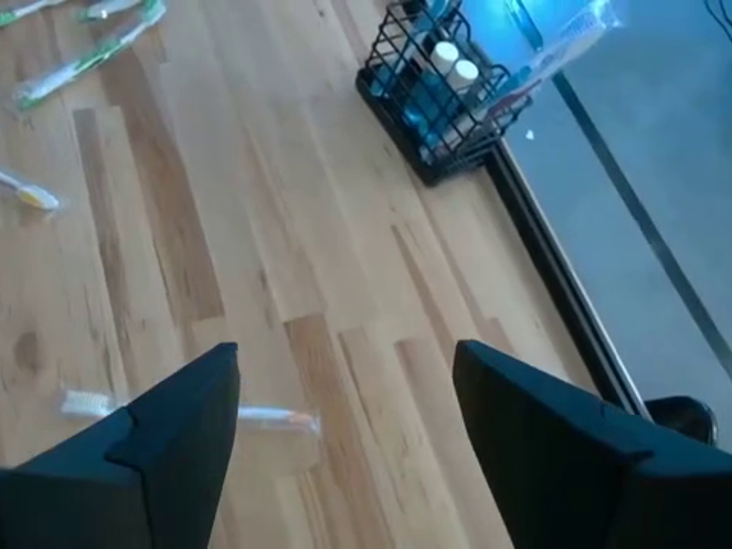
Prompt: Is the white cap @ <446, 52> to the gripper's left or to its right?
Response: right

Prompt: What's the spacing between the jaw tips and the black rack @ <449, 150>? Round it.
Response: 42 centimeters

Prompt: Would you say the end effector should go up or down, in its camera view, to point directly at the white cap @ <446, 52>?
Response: up

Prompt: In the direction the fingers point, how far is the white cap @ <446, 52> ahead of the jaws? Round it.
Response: 41 centimeters

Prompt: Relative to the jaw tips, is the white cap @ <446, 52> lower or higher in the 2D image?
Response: higher

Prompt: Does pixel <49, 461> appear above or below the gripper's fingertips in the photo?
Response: below

